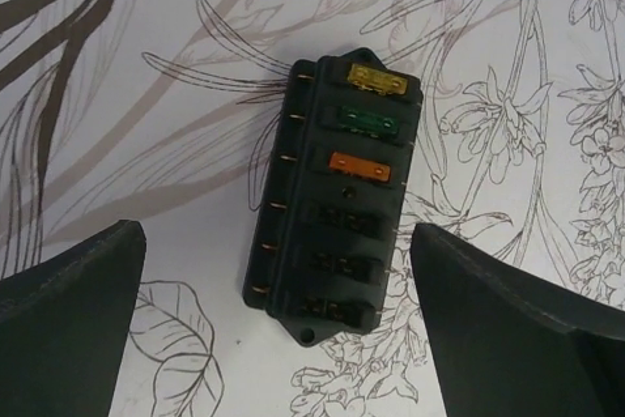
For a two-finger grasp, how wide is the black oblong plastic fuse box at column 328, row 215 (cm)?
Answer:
4.9 centimeters
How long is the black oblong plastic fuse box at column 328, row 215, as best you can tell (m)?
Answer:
0.115 meters
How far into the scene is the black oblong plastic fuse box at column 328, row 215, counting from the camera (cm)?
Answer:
17.3 centimeters
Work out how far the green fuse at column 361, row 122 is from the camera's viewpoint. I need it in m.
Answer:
0.167 meters
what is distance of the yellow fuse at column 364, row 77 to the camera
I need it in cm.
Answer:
16.8 centimeters
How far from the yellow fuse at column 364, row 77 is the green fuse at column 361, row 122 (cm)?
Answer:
1.5 centimeters
